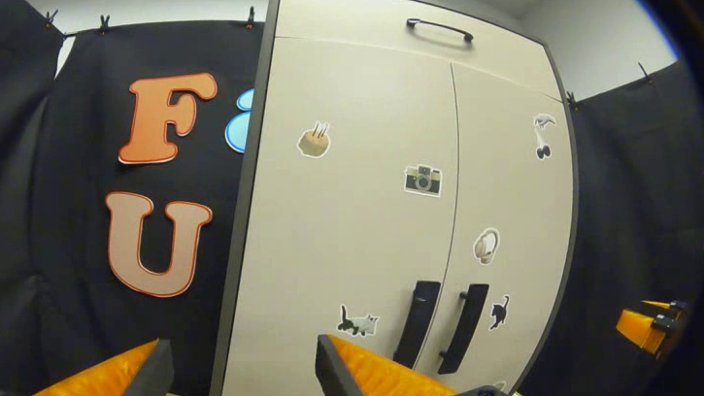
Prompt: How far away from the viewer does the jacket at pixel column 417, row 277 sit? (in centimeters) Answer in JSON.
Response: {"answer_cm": null}

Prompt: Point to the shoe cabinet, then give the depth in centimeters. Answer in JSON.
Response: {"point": [390, 237], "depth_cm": 38.9}

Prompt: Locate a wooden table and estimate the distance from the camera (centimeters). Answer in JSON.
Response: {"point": null, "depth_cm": null}

